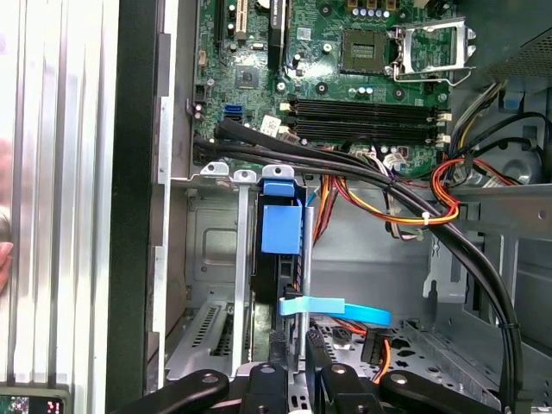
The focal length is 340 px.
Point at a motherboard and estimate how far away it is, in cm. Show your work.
Location: (297, 69)
Endpoints: (195, 76), (448, 89)
Span in pixels = √((448 - 195)² + (89 - 76)²) = 253 px
Actual span ≈ 24.3 cm
Distance = focal length · actual span / span in pixels = 340 · 24.3 / 253 = 32.7 cm
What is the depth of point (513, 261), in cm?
23.4
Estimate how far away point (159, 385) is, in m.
0.175
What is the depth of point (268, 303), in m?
0.191
